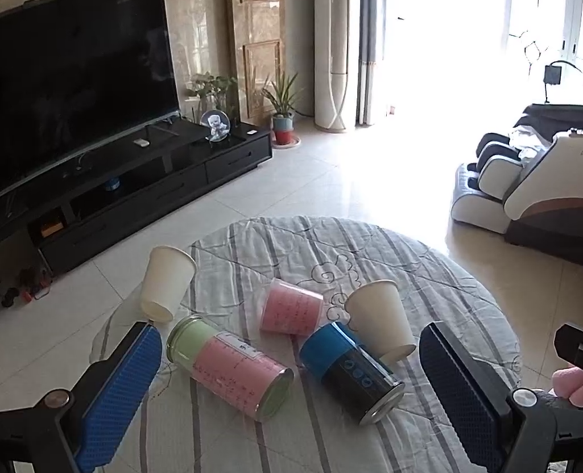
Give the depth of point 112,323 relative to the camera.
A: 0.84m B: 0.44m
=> B: 0.44m
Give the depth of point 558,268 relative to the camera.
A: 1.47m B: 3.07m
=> A: 1.47m
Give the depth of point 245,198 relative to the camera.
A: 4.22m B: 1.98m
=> B: 1.98m
